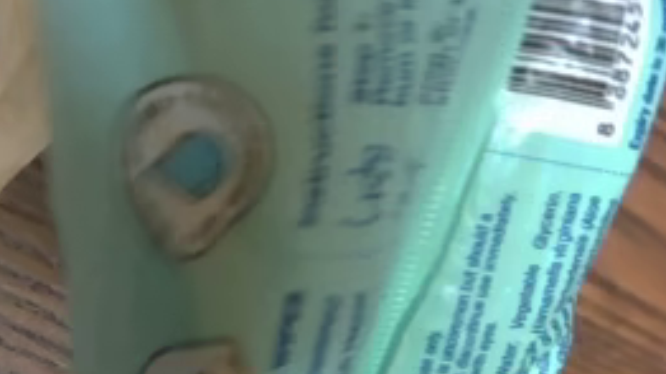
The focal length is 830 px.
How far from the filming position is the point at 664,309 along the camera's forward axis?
5.65 inches

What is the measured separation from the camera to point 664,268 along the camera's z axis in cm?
14.2

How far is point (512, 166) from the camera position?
0.104 metres

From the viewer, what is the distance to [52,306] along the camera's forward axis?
0.124m

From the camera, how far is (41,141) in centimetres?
11.7

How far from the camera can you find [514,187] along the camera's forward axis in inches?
4.09

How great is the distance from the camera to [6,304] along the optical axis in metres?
0.123
